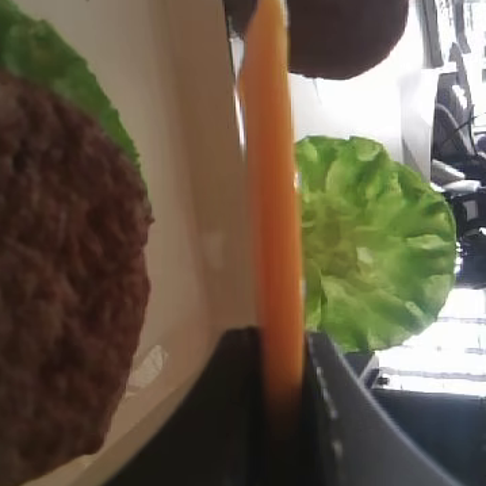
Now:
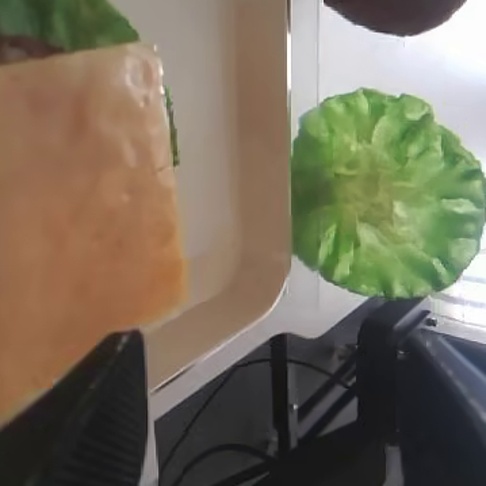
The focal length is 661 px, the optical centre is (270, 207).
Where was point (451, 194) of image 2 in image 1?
[416, 231]
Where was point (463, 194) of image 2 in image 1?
[429, 229]
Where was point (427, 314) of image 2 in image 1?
[377, 373]
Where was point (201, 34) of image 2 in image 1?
[144, 88]
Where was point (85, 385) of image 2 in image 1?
on the gripper
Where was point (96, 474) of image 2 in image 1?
on the gripper
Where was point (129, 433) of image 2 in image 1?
on the gripper
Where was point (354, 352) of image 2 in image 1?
hidden
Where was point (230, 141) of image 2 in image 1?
[185, 203]
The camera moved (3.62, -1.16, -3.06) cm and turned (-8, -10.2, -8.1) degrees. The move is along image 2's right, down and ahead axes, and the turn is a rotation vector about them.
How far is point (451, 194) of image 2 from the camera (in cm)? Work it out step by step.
Match in image 1: (416, 231)
Lens distortion: small
Corrected for the turn = (416, 231) rotated by (8, 10.2, 8.1) degrees = (548, 168)
Disparity in x = 548 − 451 = 97 px
Pixels from centre = 548 − 270 = 278 px
Depth = (focal length × move right − pixels from centre × move ahead) / disparity = (661 × 3.62 − 278 × (-3.06)) / 97 = (2392.82 − (-850.68)) / 97 = 3243.5 / 97 = 33.4 cm
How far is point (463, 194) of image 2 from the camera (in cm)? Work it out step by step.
Match in image 1: (429, 229)
Lens distortion: small
Corrected for the turn = (429, 229) rotated by (8, 10.2, 8.1) degrees = (563, 167)
Disparity in x = 563 − 463 = 100 px
Pixels from centre = 563 − 270 = 293 px
Depth = (focal length × move right − pixels from centre × move ahead) / disparity = (661 × 3.62 − 293 × (-3.06)) / 100 = (2392.82 − (-896.58)) / 100 = 3289.4 / 100 = 32.9 cm
